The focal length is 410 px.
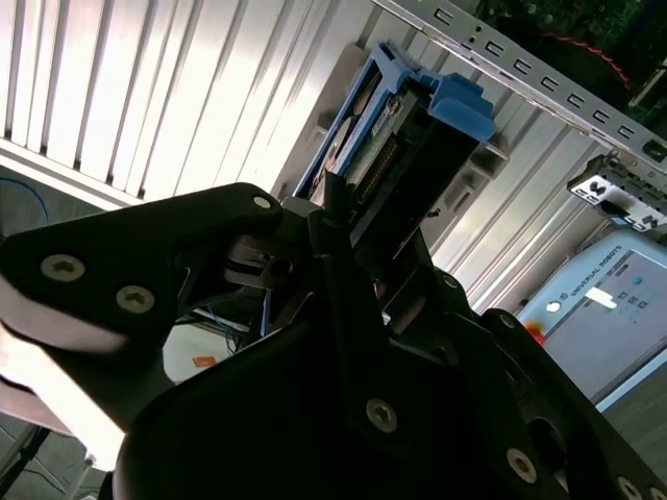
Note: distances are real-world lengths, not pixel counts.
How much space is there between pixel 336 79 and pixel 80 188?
0.336m

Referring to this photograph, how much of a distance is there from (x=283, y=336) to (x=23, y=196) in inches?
66.48

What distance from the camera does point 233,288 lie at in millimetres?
106

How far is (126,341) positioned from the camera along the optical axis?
6.5 centimetres

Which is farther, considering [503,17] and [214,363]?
[214,363]

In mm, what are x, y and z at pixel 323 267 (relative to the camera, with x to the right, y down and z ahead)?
(-2, 4, 95)

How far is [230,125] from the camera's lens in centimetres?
45.2

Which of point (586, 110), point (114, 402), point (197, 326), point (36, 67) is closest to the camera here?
point (114, 402)

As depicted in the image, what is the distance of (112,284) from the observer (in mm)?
70

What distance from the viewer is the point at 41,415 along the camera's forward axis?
7.9 cm

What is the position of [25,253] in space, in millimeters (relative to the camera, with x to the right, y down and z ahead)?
(-51, 1, 67)

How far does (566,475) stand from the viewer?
87 mm

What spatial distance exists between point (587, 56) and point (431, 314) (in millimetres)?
249

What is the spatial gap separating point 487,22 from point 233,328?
1248 millimetres

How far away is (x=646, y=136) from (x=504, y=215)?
222 millimetres

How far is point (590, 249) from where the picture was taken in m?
0.481

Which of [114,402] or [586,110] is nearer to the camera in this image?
[114,402]

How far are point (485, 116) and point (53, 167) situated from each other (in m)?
0.530

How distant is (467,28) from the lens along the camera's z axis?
24.7 centimetres

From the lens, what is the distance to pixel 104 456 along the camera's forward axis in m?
0.066

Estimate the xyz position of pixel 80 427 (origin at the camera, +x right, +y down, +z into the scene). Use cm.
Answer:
(-4.2, 3.0, 6.8)

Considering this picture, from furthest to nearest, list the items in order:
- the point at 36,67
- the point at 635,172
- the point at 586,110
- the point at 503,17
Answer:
the point at 36,67, the point at 503,17, the point at 635,172, the point at 586,110

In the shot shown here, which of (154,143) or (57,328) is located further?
(154,143)
